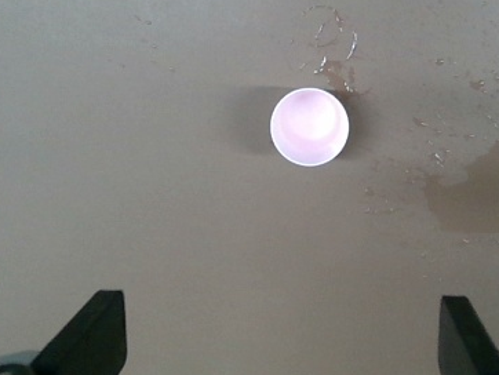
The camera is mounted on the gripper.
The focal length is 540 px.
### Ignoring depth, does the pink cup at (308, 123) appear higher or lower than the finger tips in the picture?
higher

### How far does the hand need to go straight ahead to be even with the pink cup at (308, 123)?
41.3 cm

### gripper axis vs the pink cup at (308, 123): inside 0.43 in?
no

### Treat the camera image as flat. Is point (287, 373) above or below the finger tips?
below

